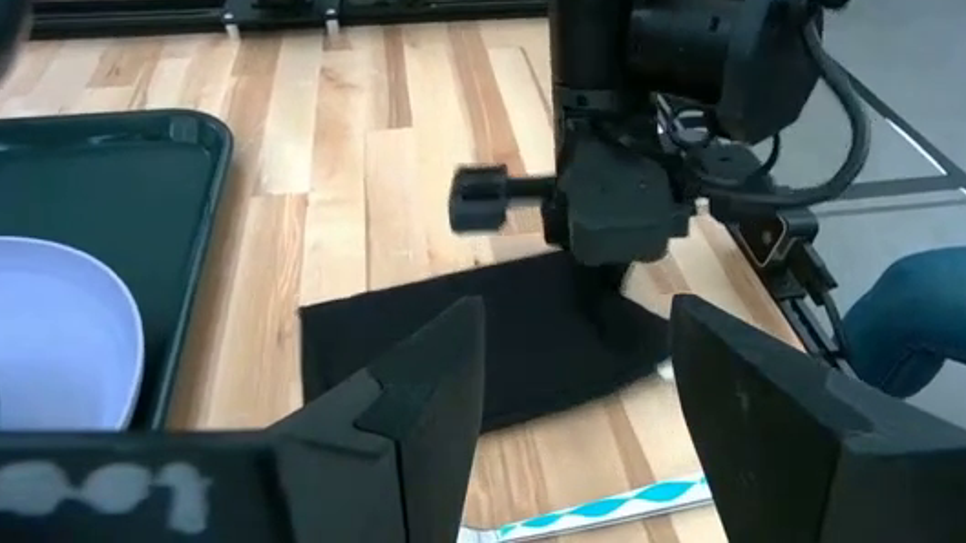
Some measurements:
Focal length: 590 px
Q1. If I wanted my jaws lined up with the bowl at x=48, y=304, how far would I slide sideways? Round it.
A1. left 0.31 metres

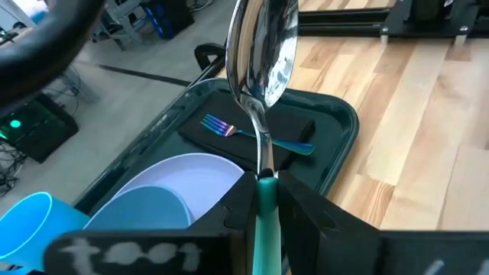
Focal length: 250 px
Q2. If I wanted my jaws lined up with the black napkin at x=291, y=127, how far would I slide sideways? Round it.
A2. right 0.06 metres

